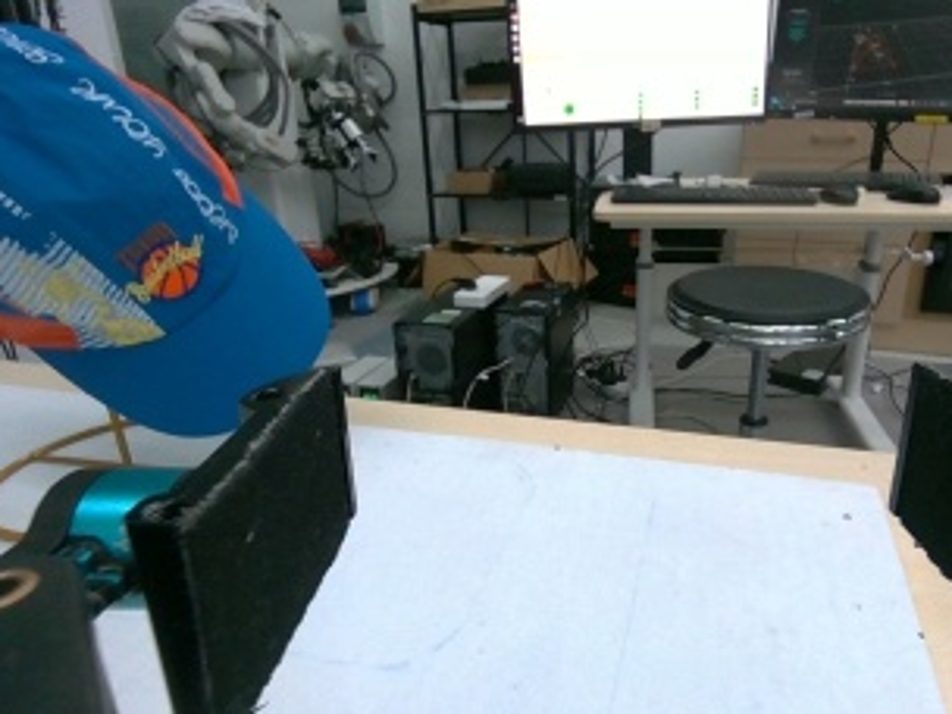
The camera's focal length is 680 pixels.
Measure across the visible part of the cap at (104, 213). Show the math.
Real size ~ 16.4 cm
Edge pixels: (54, 369), (145, 89)
Size in pixels = sqrt((145 - 54)**2 + (369 - 89)**2) = 294 px
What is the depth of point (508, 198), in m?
3.243
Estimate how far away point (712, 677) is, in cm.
27.5
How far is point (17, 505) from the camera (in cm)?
40.2
